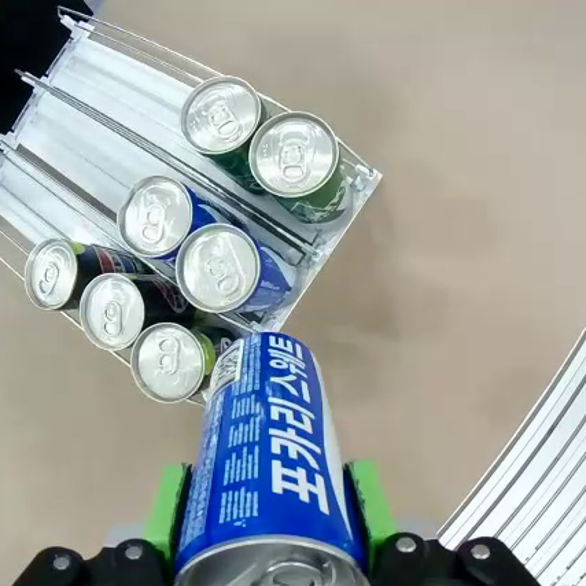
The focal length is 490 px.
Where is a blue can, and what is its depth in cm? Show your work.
Pixel: (265, 424)
Edges: (187, 489), (353, 489)
Size in the image = 353 - 187 = 166 px
Real size ≈ 4.7 cm
Distance = focal length × real size / size in the image = 490 × 4.7 / 166 = 13.9 cm
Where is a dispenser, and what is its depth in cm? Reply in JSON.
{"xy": [92, 103], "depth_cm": 44.9}
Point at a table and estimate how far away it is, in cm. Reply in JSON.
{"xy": [489, 163], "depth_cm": 37.6}
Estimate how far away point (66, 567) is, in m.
0.094
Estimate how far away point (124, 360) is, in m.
0.446
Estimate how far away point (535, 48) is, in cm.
35.6
